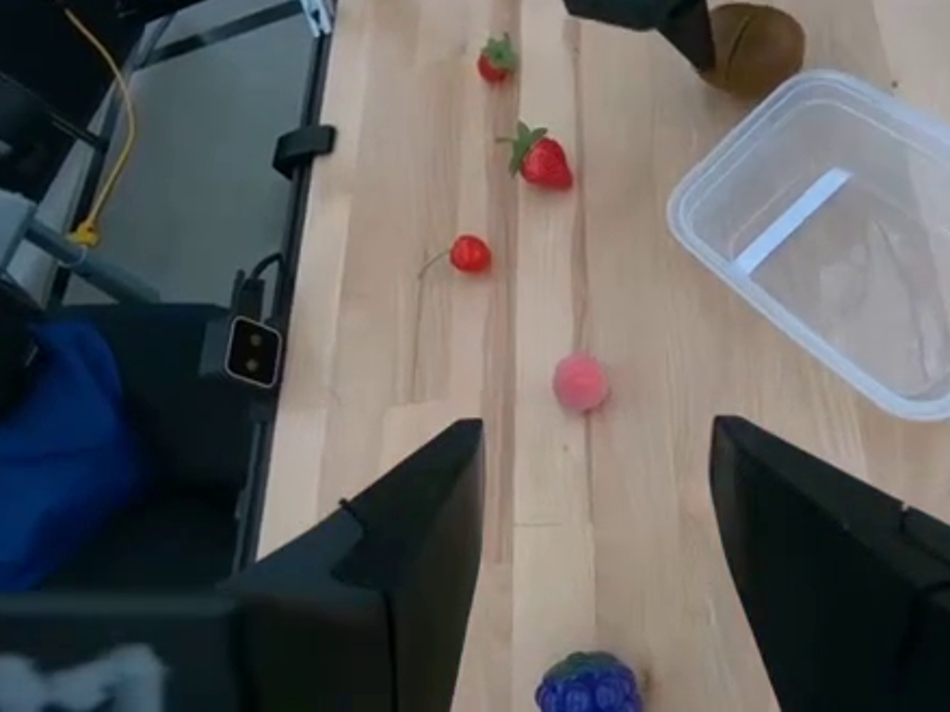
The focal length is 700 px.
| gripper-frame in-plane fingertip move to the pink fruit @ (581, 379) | 1.8 centimetres to the right and 10.9 centimetres down |
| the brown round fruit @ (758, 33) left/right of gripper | right |
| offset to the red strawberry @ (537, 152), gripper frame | 0.5 centimetres to the left, 0.3 centimetres up and 36.5 centimetres forward |
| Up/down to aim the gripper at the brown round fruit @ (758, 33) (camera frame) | up |
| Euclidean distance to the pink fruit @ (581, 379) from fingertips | 28.3 centimetres |
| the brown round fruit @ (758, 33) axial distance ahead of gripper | 33.7 centimetres |
